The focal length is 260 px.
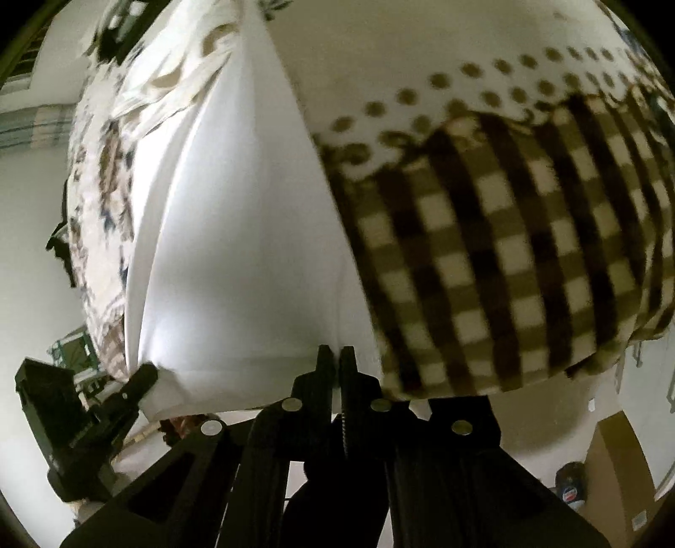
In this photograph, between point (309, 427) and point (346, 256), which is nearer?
point (309, 427)

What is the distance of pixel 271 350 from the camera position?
149 millimetres

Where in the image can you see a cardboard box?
(611, 471)

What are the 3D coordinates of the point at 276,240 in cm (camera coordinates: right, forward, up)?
(-3.7, 15.5, 2.8)

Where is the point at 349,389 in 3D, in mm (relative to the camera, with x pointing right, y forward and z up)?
(5, 87, -37)

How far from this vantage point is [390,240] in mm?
156

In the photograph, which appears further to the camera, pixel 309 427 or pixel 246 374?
pixel 246 374

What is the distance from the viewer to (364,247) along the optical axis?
0.16 m

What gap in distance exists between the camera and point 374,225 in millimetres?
157

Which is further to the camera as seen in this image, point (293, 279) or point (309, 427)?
point (293, 279)

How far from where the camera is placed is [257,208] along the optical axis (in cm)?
16.0

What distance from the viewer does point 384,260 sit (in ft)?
0.53

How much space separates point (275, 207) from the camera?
6.21 inches

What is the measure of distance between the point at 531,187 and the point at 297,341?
6.48 inches

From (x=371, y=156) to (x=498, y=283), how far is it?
0.11 m

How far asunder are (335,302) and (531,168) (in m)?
0.14

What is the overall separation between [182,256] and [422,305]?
17.7cm

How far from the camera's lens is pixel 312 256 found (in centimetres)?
14.9
